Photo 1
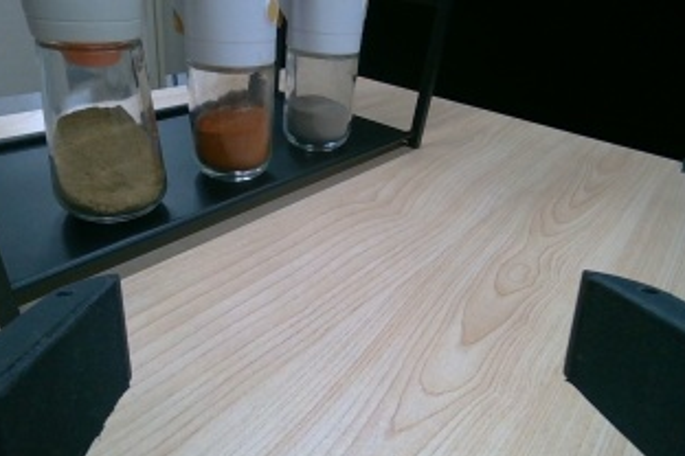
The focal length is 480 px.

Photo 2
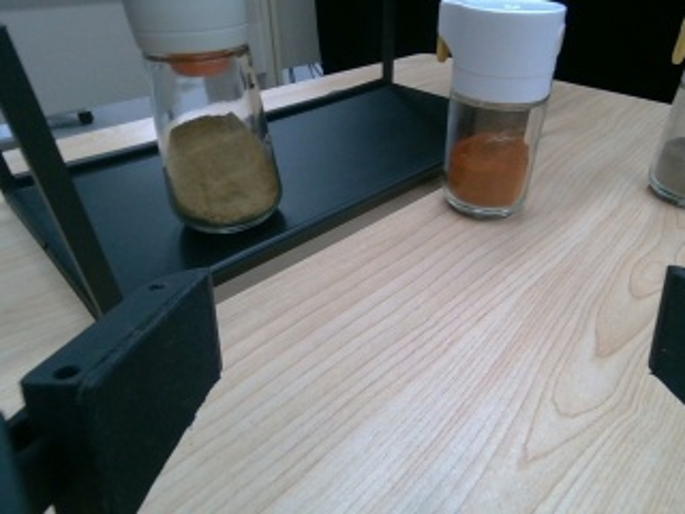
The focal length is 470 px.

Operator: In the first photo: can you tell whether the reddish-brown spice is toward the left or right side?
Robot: Left.
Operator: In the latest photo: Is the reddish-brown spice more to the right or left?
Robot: Right.
